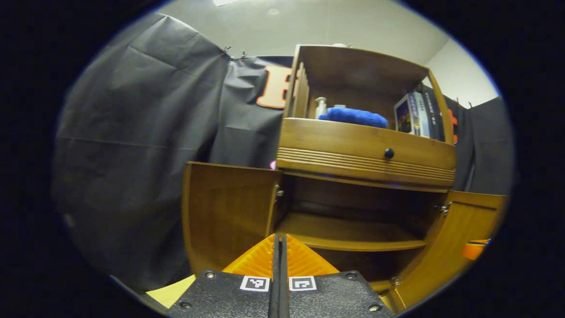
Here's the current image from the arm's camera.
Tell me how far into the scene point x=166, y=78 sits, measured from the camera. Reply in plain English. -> Looking through the camera, point x=166, y=78 is about 39.2 centimeters away.
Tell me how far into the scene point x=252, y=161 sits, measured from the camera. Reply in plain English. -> Looking through the camera, point x=252, y=161 is about 71.6 centimeters away.
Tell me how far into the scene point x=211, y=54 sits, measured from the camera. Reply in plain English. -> Looking through the camera, point x=211, y=54 is about 58.3 centimeters away.
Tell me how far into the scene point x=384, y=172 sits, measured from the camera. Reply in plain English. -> Looking through the camera, point x=384, y=172 is about 30.8 centimeters away.
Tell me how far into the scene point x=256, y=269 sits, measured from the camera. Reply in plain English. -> Looking through the camera, point x=256, y=269 is about 7.4 centimeters away.
